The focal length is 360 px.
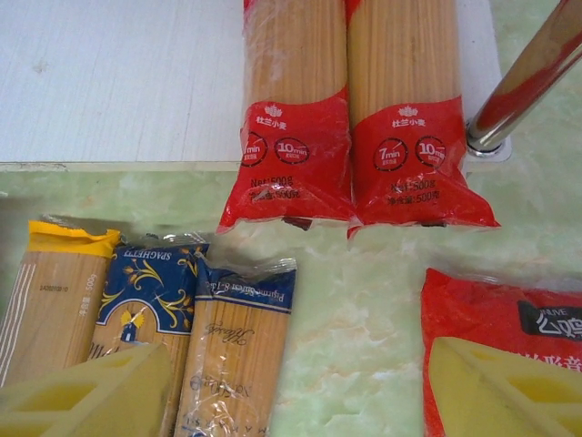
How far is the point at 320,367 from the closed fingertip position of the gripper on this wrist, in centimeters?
19.4

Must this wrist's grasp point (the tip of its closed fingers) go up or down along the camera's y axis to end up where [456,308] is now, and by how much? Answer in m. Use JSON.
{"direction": "down", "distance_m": 0.025}

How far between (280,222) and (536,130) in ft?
0.80

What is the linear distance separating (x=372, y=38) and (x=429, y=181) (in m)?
0.11

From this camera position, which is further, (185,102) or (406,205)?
(185,102)

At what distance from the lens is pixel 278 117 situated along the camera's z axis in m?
0.21

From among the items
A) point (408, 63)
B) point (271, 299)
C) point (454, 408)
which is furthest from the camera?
point (271, 299)

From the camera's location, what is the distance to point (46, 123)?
282 mm

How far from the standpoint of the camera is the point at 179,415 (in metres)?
0.24

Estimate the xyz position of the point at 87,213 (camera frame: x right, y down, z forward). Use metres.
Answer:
(-0.191, -0.005, 0.326)

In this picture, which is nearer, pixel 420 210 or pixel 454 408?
pixel 454 408

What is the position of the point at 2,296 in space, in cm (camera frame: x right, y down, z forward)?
(-25.7, 6.8, 30.9)

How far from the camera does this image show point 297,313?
284 mm

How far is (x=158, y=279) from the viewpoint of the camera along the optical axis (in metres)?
0.27

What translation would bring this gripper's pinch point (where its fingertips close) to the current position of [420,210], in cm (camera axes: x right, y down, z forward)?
(7.1, -4.1, 11.1)

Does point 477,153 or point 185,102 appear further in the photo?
point 185,102

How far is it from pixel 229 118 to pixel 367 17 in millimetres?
123

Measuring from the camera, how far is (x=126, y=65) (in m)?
0.29

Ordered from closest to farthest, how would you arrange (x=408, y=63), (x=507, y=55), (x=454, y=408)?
1. (x=454, y=408)
2. (x=408, y=63)
3. (x=507, y=55)

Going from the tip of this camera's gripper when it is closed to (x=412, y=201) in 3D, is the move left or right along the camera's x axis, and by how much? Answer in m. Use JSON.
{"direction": "right", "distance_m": 0.066}

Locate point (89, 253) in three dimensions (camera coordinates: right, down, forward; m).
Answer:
(-0.167, 0.028, 0.287)

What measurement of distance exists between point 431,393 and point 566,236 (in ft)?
0.56

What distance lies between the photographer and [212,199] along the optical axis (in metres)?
0.32

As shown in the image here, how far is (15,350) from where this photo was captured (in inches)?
10.52

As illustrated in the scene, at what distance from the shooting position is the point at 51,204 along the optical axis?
0.33m

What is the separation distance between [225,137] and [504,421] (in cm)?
23.9

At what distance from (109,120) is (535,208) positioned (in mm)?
354
